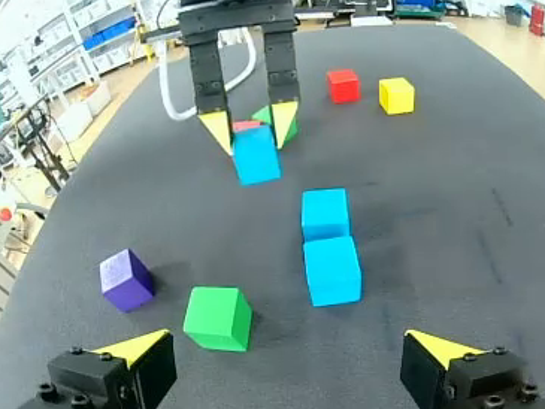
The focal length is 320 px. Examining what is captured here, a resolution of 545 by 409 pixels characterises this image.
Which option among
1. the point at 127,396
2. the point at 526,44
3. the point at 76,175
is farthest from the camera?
the point at 526,44

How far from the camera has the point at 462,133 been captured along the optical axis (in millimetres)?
275

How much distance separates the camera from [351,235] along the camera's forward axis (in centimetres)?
22.1

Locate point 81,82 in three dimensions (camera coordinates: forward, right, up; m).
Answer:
(3.857, -2.884, 1.851)

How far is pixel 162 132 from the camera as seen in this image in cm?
40.2

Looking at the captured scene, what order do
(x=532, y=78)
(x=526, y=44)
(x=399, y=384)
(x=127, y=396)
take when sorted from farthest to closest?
(x=526, y=44) > (x=532, y=78) > (x=399, y=384) > (x=127, y=396)

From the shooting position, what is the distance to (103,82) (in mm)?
2855

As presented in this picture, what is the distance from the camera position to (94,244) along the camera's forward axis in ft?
0.91

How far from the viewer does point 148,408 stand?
0.07 meters

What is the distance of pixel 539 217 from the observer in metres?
0.19

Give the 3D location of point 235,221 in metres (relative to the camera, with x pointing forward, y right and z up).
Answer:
(0.255, -0.030, -0.014)

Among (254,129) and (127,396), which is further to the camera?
(254,129)

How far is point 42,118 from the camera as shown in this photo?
1.29 m

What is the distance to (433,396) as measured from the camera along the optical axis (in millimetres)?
69

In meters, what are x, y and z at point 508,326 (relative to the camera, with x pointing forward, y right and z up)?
(0.143, 0.143, -0.073)

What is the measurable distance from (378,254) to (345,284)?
4.7 centimetres

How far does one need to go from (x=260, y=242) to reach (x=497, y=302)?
0.17 meters

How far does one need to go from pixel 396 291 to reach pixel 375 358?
4.6cm

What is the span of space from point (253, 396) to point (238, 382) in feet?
0.04

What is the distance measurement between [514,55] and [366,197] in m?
3.22

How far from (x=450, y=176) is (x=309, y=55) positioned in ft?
1.13

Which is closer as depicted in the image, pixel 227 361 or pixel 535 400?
pixel 535 400

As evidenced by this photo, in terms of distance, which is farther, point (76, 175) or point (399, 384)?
point (76, 175)
